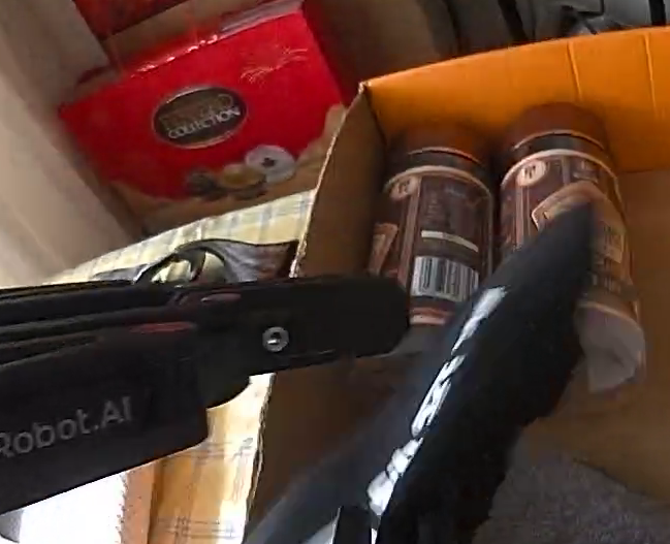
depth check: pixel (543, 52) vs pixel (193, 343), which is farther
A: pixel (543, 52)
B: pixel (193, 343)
A
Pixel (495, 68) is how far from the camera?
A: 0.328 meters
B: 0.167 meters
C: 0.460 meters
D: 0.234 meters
A
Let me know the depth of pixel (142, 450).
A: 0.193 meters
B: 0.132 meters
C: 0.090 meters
C
